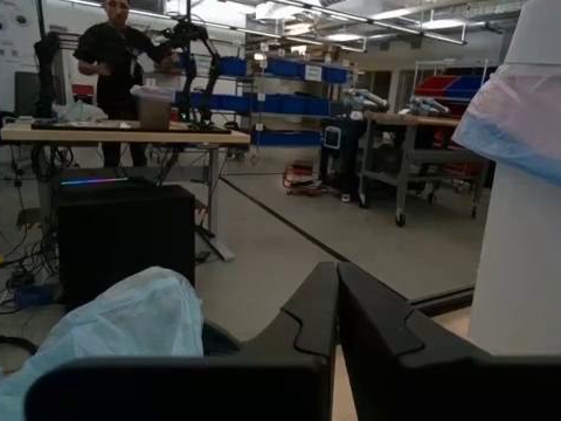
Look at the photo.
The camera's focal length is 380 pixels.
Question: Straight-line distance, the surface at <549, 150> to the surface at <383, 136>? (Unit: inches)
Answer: 143 in.

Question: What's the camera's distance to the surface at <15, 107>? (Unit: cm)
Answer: 359 cm.

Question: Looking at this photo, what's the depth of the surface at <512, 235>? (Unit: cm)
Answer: 26 cm.

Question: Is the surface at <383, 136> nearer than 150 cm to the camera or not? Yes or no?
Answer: No.

